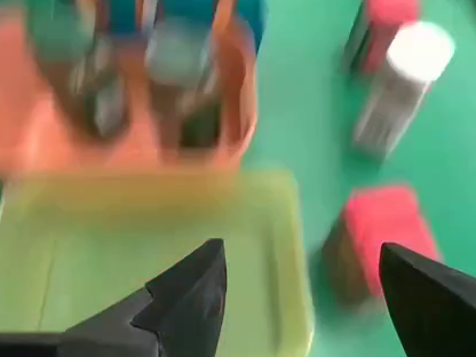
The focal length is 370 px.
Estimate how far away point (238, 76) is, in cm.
31.4
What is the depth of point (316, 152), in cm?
36.2
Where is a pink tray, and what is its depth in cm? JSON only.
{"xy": [18, 142], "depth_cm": 31.4}
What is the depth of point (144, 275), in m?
0.283
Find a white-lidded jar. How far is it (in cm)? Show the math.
Position in the image: (420, 52)
Endpoints: (378, 74), (422, 100)
Span in pixels = √((422 − 378)² + (100 − 74)²) = 51 px
Physical span ≈ 4.0 cm
Depth = focal length × physical span / span in pixels = 370 × 4.0 / 51 = 29.0 cm
